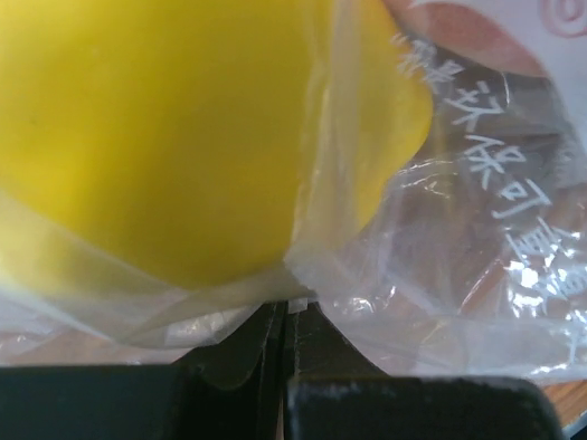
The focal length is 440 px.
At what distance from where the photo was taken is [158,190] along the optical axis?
0.393ft

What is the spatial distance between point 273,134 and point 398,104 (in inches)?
1.37

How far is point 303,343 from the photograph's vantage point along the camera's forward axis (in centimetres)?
8.6

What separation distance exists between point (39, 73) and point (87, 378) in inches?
3.77

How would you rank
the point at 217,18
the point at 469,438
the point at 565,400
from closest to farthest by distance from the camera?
1. the point at 469,438
2. the point at 217,18
3. the point at 565,400

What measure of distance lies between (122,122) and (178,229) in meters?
0.033

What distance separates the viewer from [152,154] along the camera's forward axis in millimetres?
115

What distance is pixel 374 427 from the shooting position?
0.031 meters

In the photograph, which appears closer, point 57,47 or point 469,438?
point 469,438

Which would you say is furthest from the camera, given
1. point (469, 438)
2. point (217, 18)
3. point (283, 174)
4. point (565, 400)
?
point (565, 400)

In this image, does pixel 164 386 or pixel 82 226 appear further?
pixel 82 226

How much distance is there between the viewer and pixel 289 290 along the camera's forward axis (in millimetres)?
118

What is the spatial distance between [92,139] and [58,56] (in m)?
0.020

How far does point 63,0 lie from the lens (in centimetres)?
9.7

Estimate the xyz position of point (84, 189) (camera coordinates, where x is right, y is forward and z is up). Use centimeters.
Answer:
(-5.6, 11.9, 0.8)

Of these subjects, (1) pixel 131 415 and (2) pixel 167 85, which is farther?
(2) pixel 167 85

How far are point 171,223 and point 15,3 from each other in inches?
2.47

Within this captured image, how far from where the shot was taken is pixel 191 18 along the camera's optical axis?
0.099 metres

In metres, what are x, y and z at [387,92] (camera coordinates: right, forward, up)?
(0.025, 0.114, 0.034)

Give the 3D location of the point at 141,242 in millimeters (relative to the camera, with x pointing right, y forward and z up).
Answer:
(-44, 128, -7)

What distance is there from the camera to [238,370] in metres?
0.072

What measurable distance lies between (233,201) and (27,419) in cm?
9.3

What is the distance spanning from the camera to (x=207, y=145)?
11.5cm
